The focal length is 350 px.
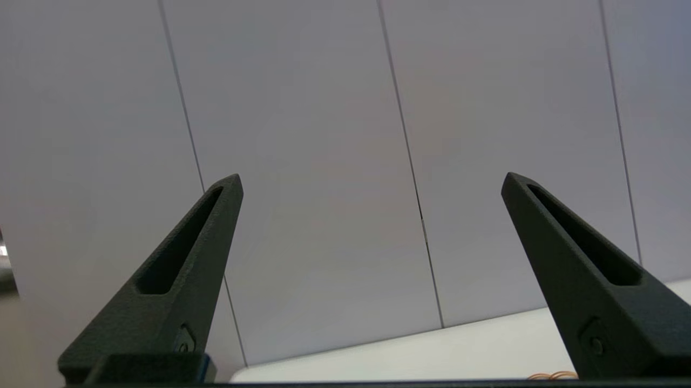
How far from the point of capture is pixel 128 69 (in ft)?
2.003

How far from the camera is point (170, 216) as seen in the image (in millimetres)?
644

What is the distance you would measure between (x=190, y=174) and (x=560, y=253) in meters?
0.651

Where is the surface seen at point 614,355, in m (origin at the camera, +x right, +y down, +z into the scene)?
(0.054, 0.032, 0.071)

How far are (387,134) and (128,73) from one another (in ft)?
1.553

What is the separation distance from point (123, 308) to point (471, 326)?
27.62 inches

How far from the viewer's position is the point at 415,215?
0.660m

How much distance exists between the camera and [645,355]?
6.3 centimetres

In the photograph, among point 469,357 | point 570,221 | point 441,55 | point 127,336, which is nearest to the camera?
point 127,336

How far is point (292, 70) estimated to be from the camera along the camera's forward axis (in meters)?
0.623

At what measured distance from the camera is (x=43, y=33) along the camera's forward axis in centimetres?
60.0

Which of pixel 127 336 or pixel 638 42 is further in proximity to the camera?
pixel 638 42

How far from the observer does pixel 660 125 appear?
646 mm

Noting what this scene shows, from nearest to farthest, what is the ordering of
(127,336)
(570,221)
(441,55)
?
(127,336) → (570,221) → (441,55)

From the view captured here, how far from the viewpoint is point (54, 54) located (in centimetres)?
60.4

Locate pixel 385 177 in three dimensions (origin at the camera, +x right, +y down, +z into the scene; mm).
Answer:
(65, -40, 650)

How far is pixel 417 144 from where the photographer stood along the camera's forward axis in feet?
2.105

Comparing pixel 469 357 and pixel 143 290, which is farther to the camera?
pixel 469 357

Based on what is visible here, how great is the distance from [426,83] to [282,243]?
39.8 centimetres

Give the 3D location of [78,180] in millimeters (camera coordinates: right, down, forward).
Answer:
(-498, -33, 629)

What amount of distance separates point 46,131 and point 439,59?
0.717 m

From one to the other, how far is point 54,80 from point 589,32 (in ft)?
3.157
